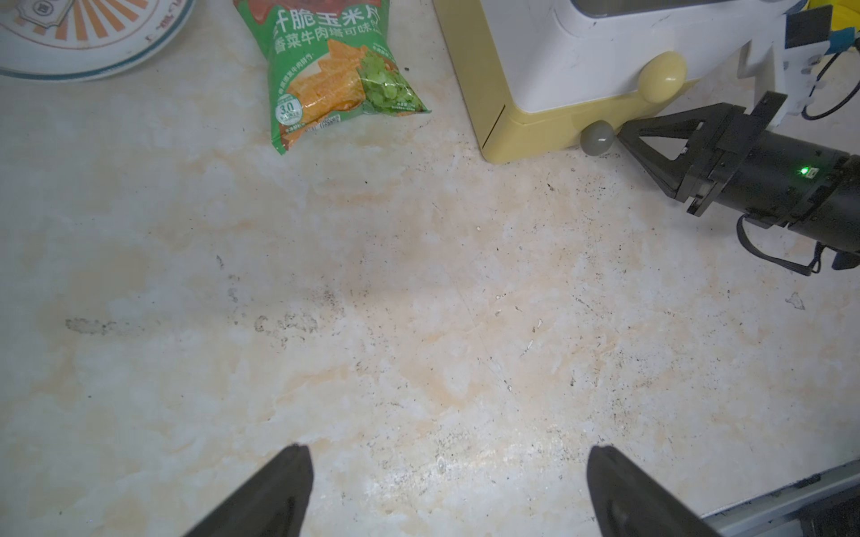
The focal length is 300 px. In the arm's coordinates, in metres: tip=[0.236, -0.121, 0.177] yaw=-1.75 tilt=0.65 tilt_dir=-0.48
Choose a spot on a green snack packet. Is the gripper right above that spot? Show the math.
Green snack packet: at (334, 70)
Spot straight below the gripper: (397, 378)
Offset right in the image ≈ -0.054 m
Offset up in the image ≈ 0.215 m
Image right, in the arm's axes = (cos(yaw), sin(yaw)) = (cos(-1.75), sin(-1.75)) = (-0.178, -0.984)
Image up, in the arm's axes = (-sin(yaw), cos(yaw)) = (0.984, -0.178)
Move = offset right * image right + offset up * image up = -0.054 * (-0.178, -0.984) + 0.215 * (0.984, -0.178) = (0.221, 0.015) m
Target = tip + move = (0.236, -0.121) + (0.221, 0.015) = (0.457, -0.106) m
Distance to move = sqrt(0.221^2 + 0.015^2) = 0.222 m
Lined up (within 0.02 m)? 0.222 >= 0.02, so no
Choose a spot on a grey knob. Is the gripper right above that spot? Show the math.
Grey knob: at (596, 137)
Spot straight below the gripper: (397, 378)
Offset right in the image ≈ 0.171 m
Offset up in the image ≈ 0.198 m
Image right, in the arm's axes = (cos(yaw), sin(yaw)) = (cos(-1.75), sin(-1.75)) = (-0.178, -0.984)
Image up, in the arm's axes = (-sin(yaw), cos(yaw)) = (0.984, -0.178)
Move = offset right * image right + offset up * image up = 0.171 * (-0.178, -0.984) + 0.198 * (0.984, -0.178) = (0.164, -0.204) m
Target = tip + move = (0.236, -0.121) + (0.164, -0.204) = (0.400, -0.325) m
Distance to move = sqrt(0.164^2 + (-0.204)^2) = 0.262 m
Lined up (within 0.02 m)? 0.262 >= 0.02, so no
